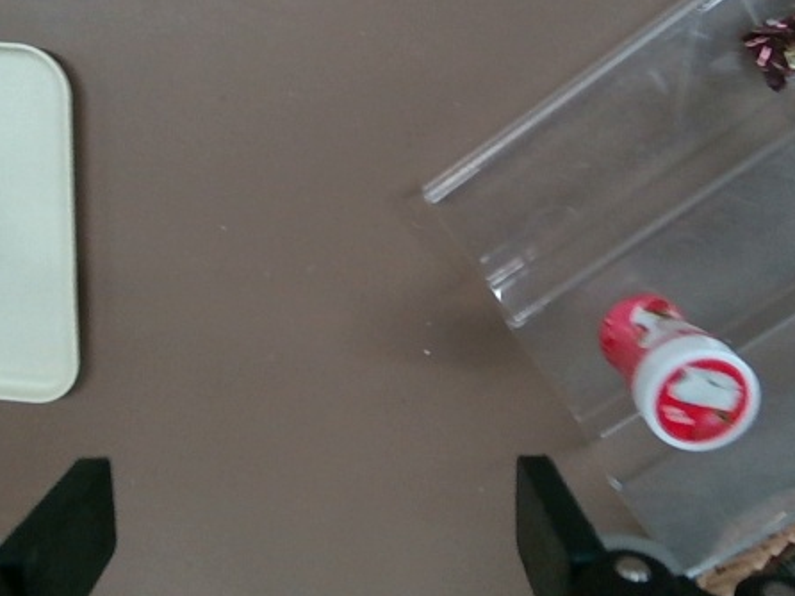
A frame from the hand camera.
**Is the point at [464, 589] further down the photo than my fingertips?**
Yep.

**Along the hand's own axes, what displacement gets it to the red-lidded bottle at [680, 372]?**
Right 0.158 m, down 0.036 m, forward 0.163 m.

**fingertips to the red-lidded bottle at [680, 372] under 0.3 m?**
Yep.

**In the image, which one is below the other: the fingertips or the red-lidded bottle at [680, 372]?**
The fingertips.

